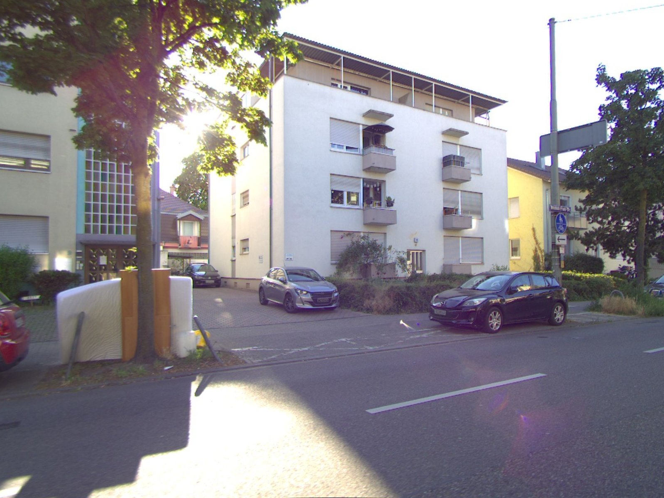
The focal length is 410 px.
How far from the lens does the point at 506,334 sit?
9.38 m

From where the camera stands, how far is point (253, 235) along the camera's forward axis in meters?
23.0

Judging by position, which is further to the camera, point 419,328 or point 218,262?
point 218,262

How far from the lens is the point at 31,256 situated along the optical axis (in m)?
14.1

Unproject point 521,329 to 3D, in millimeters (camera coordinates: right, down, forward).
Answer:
(4736, 1938, 10129)

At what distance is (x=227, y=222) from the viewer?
27.5 m

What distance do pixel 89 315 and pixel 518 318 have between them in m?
9.52

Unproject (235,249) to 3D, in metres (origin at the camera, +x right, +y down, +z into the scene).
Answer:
(-6.13, 0.01, 25.97)

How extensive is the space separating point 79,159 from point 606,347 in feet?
55.3

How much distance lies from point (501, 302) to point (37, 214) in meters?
15.4

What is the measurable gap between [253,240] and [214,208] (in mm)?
9215

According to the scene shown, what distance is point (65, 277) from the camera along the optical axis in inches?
552

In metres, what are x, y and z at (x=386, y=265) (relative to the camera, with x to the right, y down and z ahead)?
(2.89, 0.84, 21.70)

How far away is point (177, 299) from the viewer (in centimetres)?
717

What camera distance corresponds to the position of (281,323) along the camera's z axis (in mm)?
10917

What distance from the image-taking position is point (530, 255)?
3056 cm

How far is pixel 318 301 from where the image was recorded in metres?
13.1

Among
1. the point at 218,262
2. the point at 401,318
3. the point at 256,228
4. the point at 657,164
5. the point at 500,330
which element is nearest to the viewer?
the point at 500,330

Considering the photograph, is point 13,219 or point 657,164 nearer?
point 657,164

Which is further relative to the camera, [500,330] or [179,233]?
[179,233]

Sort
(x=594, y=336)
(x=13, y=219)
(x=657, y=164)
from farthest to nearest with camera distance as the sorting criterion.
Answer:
1. (x=13, y=219)
2. (x=657, y=164)
3. (x=594, y=336)

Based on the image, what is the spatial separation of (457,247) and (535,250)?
852 cm

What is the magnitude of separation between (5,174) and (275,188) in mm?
10364
